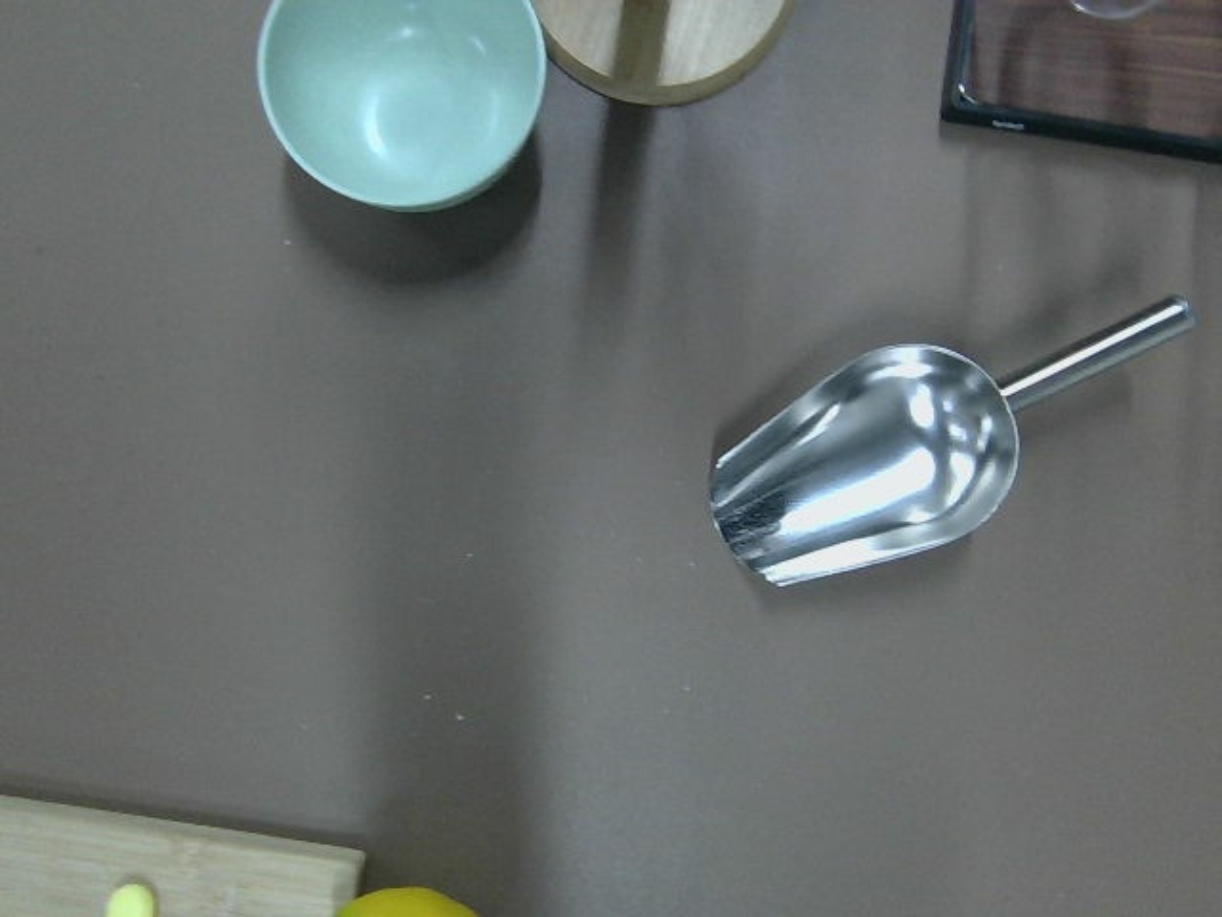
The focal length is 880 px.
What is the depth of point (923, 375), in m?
0.430
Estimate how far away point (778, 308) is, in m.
0.465
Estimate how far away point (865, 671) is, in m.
0.456
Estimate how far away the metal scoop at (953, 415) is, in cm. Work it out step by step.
True span: about 8.6 cm
Edges: (933, 347), (984, 519)
Apparent span = sqrt((984 - 933)^2 + (519 - 347)^2) = 179 px
Distance from the camera = focal length * true span / apparent span = 880 * 8.6 / 179 = 42.3 cm
